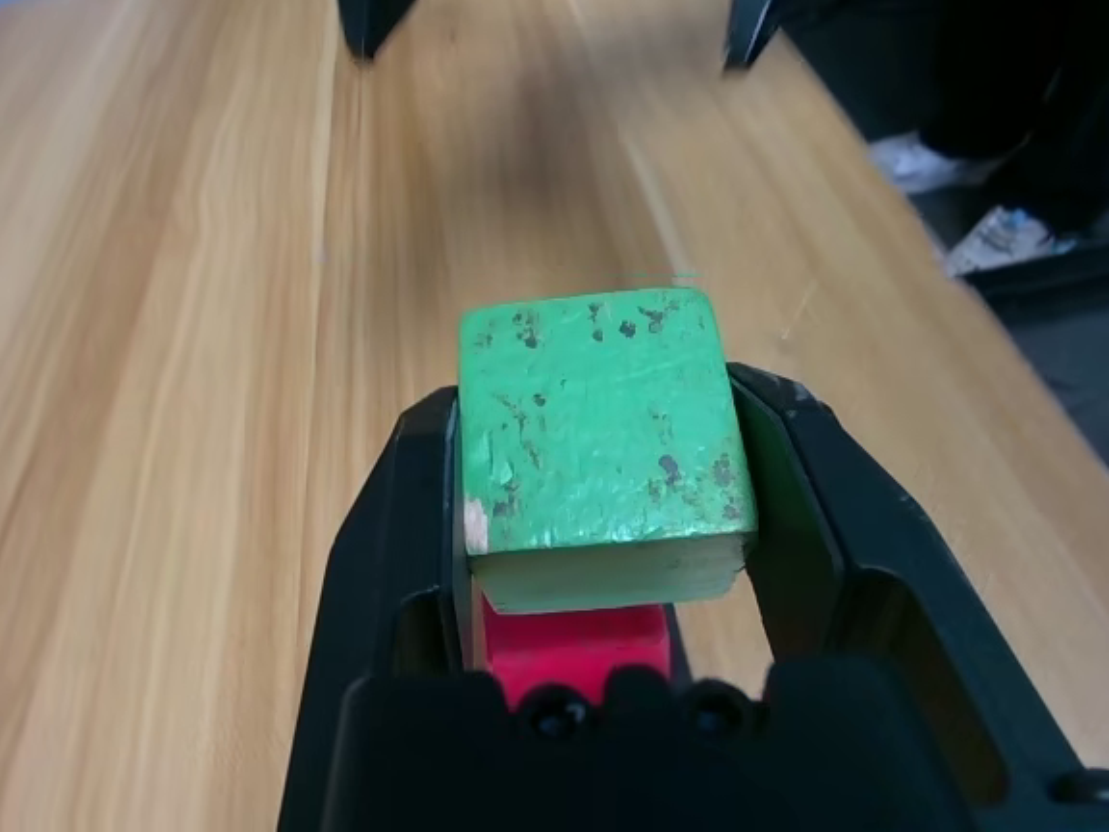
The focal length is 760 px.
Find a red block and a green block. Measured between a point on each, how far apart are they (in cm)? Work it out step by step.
Red block: pixel (572, 648), depth ≈ 16.3 cm
Green block: pixel (605, 490), depth ≈ 10.8 cm
Difference across the image ≈ 4.2 cm
Depth difference = 16.3 − 10.8 = 5.5 cm
Total distance = √(difference across the image² + depth difference²) = √(4.2² + 5.5²) = 6.9 cm
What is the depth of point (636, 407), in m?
0.114
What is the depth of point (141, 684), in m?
0.220
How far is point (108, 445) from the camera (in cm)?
28.0
